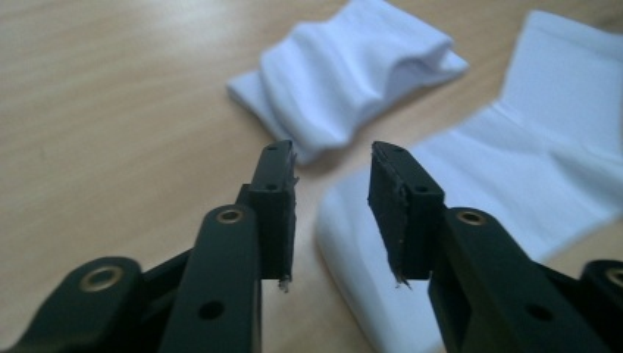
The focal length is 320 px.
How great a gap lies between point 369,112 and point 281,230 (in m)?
0.12

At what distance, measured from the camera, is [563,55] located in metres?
0.23

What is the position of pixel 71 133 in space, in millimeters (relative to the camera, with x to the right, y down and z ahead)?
(-133, -24, 175)

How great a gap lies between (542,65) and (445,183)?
12.9 cm

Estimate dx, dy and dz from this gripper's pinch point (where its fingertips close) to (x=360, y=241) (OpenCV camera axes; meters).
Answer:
(0.019, 0.036, 0.046)

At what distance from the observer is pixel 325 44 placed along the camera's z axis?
20.8 cm

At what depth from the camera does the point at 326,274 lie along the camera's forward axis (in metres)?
0.15

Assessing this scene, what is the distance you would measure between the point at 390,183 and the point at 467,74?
0.16m

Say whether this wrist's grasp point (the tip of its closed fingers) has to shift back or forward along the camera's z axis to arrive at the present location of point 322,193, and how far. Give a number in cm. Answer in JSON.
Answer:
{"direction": "forward", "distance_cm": 5.8}

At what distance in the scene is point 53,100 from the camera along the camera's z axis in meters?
0.18

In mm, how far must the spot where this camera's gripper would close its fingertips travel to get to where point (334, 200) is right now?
59

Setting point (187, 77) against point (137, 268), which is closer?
point (137, 268)

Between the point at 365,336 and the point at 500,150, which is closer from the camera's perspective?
the point at 365,336

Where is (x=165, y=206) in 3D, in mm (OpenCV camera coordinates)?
(-73, 15, 158)

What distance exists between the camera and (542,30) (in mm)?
238

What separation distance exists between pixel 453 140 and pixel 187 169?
5.91 inches

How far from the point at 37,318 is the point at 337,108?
15.9cm

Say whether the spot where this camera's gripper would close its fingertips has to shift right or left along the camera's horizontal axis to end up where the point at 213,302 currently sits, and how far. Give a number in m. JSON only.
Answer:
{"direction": "left", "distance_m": 0.021}

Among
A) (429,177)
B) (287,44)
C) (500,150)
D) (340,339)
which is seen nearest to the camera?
(429,177)

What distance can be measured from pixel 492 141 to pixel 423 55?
0.223 ft

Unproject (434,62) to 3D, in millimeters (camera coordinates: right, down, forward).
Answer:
(79, -74, 206)

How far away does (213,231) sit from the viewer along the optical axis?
0.07 m

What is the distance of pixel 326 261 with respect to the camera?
149 millimetres

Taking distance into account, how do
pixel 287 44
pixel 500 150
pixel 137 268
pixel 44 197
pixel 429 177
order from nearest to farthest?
pixel 137 268 → pixel 429 177 → pixel 44 197 → pixel 500 150 → pixel 287 44

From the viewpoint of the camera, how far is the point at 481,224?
7.3cm

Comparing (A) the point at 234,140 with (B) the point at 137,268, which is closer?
(B) the point at 137,268

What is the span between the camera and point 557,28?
9.44 inches
